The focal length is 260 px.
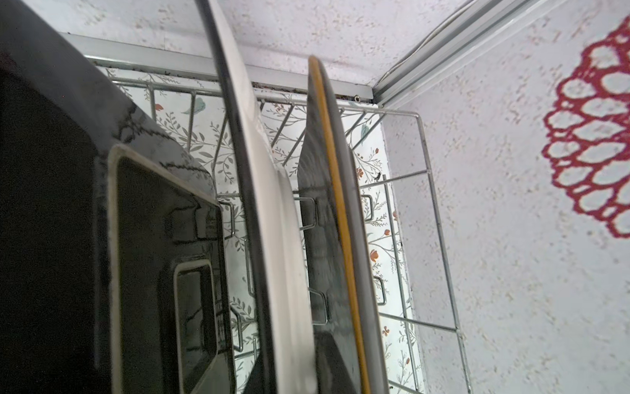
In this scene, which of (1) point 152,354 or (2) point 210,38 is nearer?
(2) point 210,38

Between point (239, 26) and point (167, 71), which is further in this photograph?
point (239, 26)

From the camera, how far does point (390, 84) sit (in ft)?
1.44

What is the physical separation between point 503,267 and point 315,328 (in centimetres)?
25.9

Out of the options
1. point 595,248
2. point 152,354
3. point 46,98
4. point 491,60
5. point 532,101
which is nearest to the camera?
point 46,98

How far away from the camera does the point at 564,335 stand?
0.956 feet

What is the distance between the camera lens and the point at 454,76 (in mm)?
381

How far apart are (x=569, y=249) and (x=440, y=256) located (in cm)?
15.0

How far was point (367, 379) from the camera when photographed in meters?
0.09

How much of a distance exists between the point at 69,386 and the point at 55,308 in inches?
0.74

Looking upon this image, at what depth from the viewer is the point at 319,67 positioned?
11.0 cm

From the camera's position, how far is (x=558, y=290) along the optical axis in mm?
295

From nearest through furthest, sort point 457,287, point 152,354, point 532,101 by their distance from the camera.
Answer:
point 152,354 → point 532,101 → point 457,287

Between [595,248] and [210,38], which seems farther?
[595,248]

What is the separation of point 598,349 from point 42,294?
1.400ft

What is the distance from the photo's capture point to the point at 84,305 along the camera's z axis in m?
0.07

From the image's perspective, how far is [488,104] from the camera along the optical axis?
345 mm

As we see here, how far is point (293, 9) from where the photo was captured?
11.53 inches

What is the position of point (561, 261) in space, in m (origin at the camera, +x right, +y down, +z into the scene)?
(0.265, 0.066, 0.292)

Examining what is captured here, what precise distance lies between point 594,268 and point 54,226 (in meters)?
0.41

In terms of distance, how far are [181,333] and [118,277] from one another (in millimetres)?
59

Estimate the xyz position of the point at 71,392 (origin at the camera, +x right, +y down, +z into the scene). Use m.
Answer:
(-0.062, 0.046, 0.060)

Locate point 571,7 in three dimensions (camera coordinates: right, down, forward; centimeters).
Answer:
(25.6, -17.7, 27.6)
